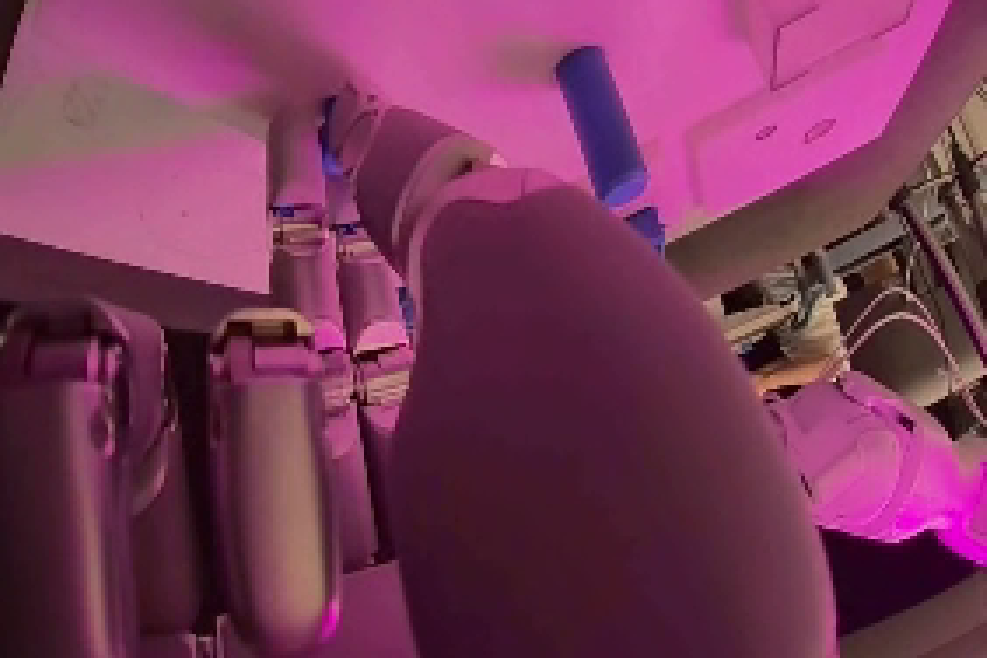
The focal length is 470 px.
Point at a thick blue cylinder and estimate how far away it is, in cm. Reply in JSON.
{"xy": [617, 173], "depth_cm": 12.1}
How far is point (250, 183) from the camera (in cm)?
17.0
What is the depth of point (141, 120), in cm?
12.8
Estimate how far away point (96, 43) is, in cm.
9.4
